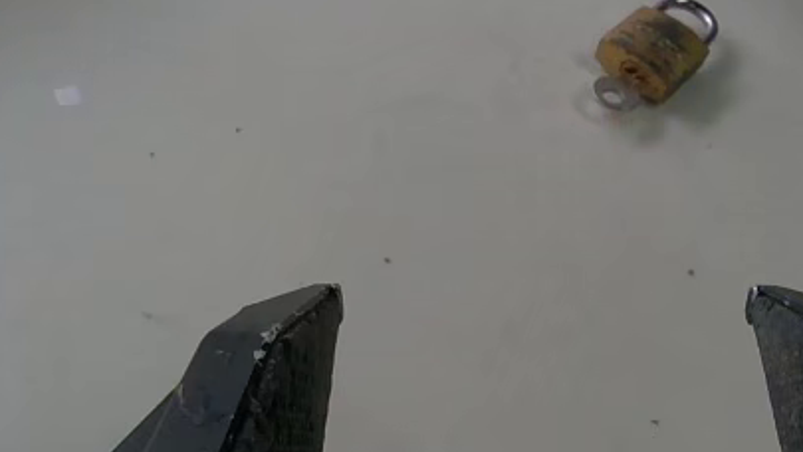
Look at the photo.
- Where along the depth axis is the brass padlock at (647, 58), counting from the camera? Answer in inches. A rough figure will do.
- ~8 in.
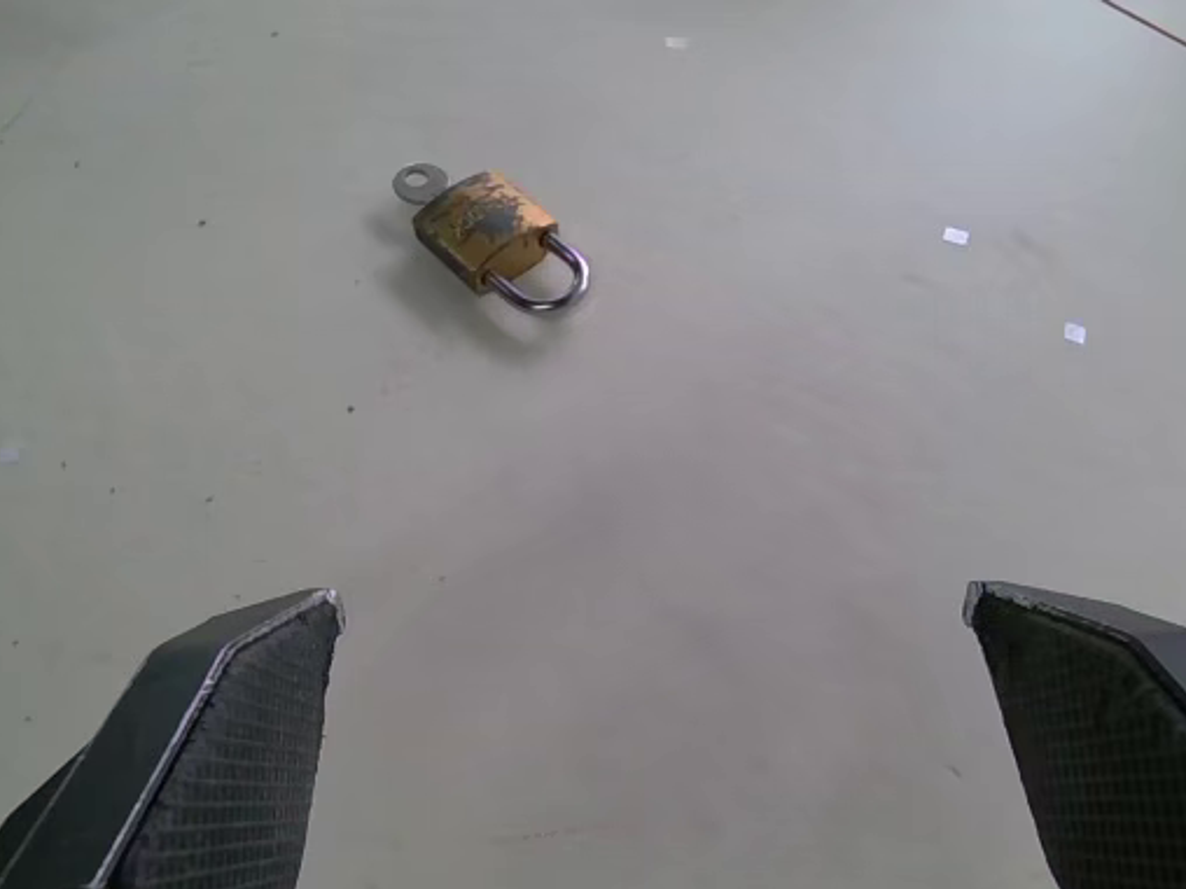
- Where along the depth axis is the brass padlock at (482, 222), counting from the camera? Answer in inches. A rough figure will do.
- ~8 in.
